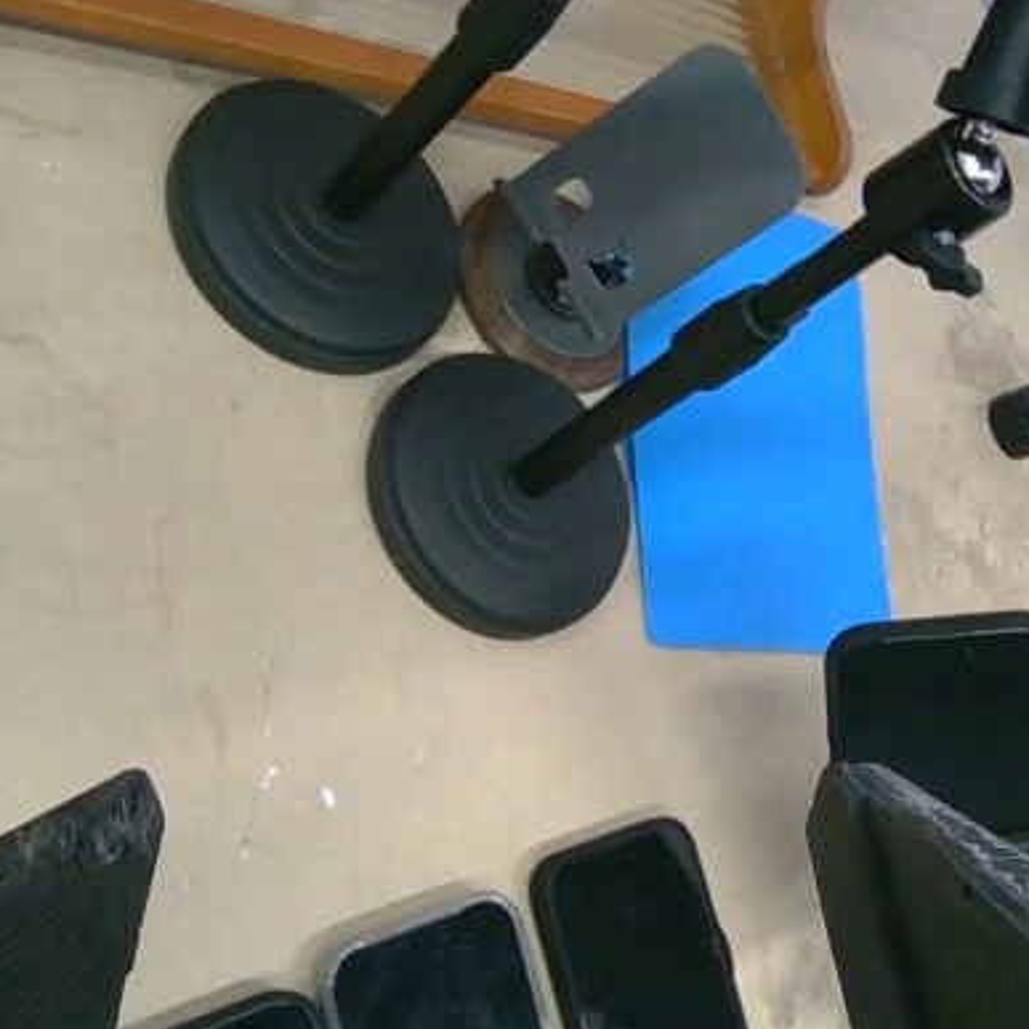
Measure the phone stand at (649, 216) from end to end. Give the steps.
True size ≈ 13.7 cm
Endpoints: (481, 334), (782, 125)
Size in the image = √((782 − 481)² + (334 − 125)²) = 366 px
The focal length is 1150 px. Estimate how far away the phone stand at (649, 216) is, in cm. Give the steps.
Distance = focal length × true size / size in the image = 1150 × 13.7 / 366 = 43.0 cm
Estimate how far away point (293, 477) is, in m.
0.393
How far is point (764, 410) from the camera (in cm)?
54.1
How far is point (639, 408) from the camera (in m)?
0.367
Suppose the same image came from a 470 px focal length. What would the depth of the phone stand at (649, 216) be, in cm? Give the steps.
Distance = focal length × true size / size in the image = 470 × 13.7 / 366 = 17.6 cm
